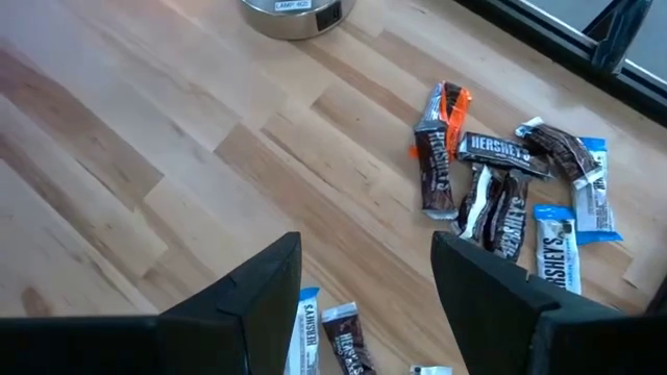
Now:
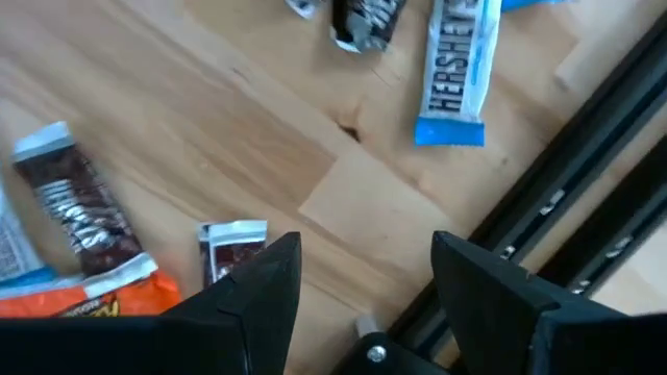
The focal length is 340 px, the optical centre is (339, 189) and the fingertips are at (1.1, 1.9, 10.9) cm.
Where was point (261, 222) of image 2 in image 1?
[448, 368]
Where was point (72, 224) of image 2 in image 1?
[349, 359]
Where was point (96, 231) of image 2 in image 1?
[359, 366]
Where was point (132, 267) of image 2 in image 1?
out of view
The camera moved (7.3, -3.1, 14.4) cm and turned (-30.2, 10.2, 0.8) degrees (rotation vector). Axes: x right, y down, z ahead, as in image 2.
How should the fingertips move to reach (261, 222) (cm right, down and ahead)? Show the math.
Match in image 1: (448, 368)
Lens distortion: small
With the camera's turn undone = (448, 368) rotated by (30.2, -10.2, -0.8) degrees = (376, 171)
Parallax in x = 376 - 261 = 115 px
Pixels from centre = 376 - 339 = 37 px
Depth = (focal length * move right - pixels from centre * move ahead) / parallax = (340 * 7.3 - 37 * 14.4) / 115 = (2482 - 532.8) / 115 = 1949.2 / 115 = 16.9 cm
Right of the camera = (x - centre x) * depth / focal length = (261 - 339) * 16.9 / 340 = -3.9 cm
Down from the camera = (y - centre y) * depth / focal length = (222 - 189) * 16.9 / 340 = 1.6 cm
Offset = (right, down, depth) - fingertips = (-3.9, 1.6, 16.9) - (1.1, 1.9, 10.9) = (-5.0, -0.3, 6.0) cm
Between the fingers? no
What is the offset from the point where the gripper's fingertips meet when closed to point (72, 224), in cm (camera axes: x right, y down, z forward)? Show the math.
Match in image 1: (349, 359)
Lens distortion: small
With the camera's turn undone = (349, 359) rotated by (30.2, -10.2, -0.8) degrees = (290, 168)
Parallax in x = 290 - 72 = 218 px
Pixels from centre = 290 - 339 = -49 px
Depth = (focal length * move right - pixels from centre * move ahead) / parallax = (340 * 7.3 - (-49) * 14.4) / 218 = (2482 - (-705.6)) / 218 = 3187.6 / 218 = 14.6 cm
Right of the camera ≈ -11.7 cm
Down from the camera ≈ 1.5 cm
Offset = (right, down, depth) - fingertips = (-11.7, 1.5, 14.6) - (1.1, 1.9, 10.9) = (-12.8, -0.4, 3.7) cm
Between the fingers? no
